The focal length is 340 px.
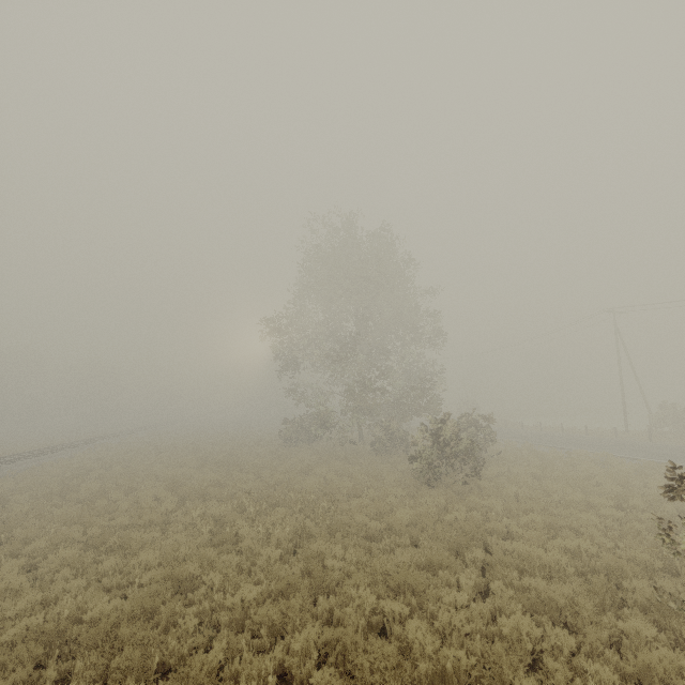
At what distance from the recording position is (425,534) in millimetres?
9422

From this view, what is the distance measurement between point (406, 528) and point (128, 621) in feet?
23.7

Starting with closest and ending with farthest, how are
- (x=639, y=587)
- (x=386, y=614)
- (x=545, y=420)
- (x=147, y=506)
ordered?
(x=386, y=614) < (x=639, y=587) < (x=147, y=506) < (x=545, y=420)

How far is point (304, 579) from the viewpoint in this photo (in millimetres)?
7863

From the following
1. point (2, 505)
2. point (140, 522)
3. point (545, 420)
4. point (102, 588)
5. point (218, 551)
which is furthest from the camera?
point (545, 420)

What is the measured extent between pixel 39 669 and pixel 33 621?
74 cm

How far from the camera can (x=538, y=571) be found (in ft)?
25.3

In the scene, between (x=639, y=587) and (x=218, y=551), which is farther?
(x=218, y=551)

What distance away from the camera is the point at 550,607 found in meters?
6.53

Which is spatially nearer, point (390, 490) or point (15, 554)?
point (15, 554)

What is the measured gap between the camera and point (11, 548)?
386 inches

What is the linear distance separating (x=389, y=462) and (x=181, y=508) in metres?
11.9

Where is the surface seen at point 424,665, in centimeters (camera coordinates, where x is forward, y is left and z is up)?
(516, -123, -486)

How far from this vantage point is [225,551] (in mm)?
9109

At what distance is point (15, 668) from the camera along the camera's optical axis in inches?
204

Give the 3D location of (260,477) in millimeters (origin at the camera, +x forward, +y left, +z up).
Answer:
(18312, 4378, -7239)

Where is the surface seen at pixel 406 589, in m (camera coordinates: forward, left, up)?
(6.54, -1.22, -4.71)

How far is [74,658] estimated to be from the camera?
5.90m

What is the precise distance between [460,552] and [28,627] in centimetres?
939

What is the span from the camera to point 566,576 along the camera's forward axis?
766 cm
